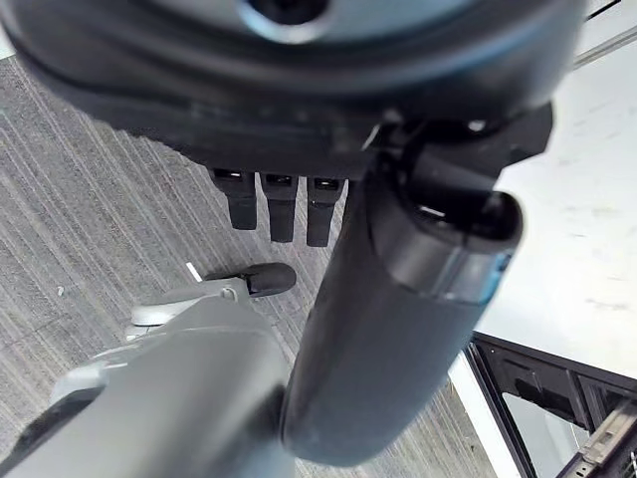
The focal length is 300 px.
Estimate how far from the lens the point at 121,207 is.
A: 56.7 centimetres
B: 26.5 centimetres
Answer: A
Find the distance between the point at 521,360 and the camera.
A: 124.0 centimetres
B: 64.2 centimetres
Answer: B
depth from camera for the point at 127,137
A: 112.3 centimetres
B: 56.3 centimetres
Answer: B
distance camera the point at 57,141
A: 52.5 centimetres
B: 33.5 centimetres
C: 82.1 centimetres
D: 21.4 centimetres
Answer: A
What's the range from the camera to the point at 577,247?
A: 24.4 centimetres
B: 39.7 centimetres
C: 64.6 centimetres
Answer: B
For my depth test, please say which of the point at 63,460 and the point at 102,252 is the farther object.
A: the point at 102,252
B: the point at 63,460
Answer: A
